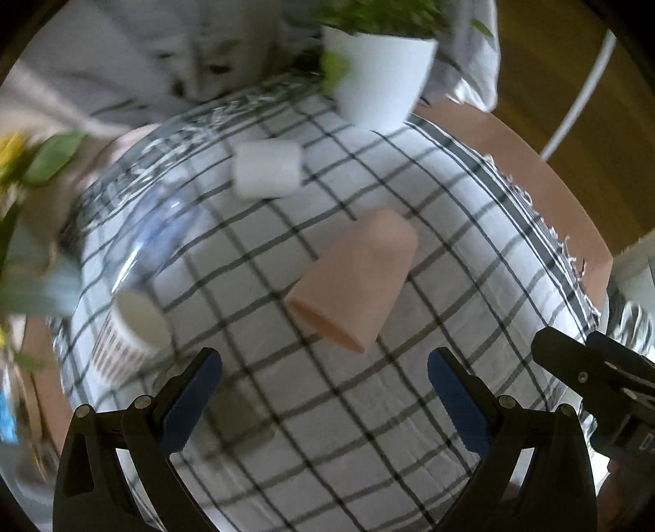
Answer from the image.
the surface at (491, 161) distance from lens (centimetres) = 28.2
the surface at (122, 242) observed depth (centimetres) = 19.9
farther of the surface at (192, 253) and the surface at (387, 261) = surface at (192, 253)
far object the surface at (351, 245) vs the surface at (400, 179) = surface at (400, 179)
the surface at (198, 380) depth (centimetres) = 8.4
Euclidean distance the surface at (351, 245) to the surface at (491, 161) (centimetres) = 28.7
